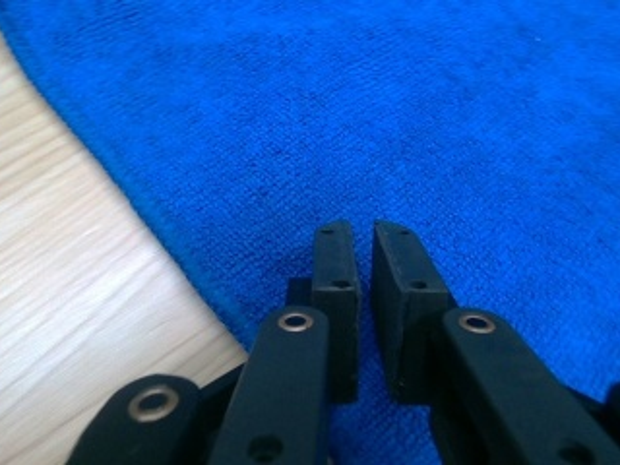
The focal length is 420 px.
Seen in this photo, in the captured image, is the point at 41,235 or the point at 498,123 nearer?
the point at 41,235

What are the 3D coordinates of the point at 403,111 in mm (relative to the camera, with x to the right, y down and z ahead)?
(38, -49, 170)

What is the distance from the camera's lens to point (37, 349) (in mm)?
119

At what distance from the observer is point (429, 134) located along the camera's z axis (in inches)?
6.59

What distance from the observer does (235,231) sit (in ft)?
0.43

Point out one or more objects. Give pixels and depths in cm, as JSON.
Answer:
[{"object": "towel", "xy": [450, 124], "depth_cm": 17.1}]

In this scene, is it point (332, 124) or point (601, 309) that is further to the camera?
point (332, 124)

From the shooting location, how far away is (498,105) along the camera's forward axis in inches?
6.99

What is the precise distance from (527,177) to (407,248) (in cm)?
10.1

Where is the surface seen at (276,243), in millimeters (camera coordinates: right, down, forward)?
(-10, 3, 131)

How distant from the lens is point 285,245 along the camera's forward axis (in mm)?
131

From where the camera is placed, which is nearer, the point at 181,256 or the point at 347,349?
the point at 347,349

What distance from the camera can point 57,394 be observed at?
115 mm

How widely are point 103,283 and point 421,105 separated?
0.14 m

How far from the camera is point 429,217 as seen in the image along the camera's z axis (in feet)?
0.49

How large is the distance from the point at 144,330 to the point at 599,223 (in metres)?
0.17

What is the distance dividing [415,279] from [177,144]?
0.10 metres

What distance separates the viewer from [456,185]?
0.16 m
